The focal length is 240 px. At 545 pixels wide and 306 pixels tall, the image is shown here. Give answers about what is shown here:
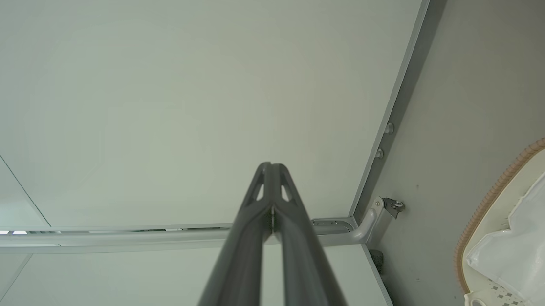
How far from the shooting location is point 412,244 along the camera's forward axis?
26.06 inches

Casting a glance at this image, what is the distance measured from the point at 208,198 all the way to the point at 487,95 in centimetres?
74.1

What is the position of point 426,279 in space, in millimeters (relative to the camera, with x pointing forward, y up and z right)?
(607, -322, 389)

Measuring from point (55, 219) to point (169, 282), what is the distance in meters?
0.458

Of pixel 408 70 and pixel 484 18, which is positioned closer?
pixel 484 18

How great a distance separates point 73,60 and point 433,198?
2.918 feet

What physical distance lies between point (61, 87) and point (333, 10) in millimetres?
636

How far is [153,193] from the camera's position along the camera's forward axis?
2.399 ft

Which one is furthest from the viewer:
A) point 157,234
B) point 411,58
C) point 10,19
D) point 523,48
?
point 157,234

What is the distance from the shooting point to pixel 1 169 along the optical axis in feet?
1.950

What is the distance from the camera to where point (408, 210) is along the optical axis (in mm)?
677

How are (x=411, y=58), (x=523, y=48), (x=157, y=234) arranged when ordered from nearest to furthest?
1. (x=523, y=48)
2. (x=411, y=58)
3. (x=157, y=234)

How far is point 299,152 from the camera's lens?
72.1 cm

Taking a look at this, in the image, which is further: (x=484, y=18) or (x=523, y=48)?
(x=484, y=18)

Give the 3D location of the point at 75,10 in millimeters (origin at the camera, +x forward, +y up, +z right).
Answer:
(442, 285, -393)

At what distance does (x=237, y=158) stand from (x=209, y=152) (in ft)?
0.270

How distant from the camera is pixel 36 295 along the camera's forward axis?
1.882ft

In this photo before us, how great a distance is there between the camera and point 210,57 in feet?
1.787

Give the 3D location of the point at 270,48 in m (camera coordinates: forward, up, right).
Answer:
(0.546, 0.242, -0.005)

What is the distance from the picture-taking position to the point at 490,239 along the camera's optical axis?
13.36 inches

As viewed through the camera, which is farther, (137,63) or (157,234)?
(157,234)

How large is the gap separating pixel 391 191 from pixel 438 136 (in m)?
0.249

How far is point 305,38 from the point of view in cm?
54.0
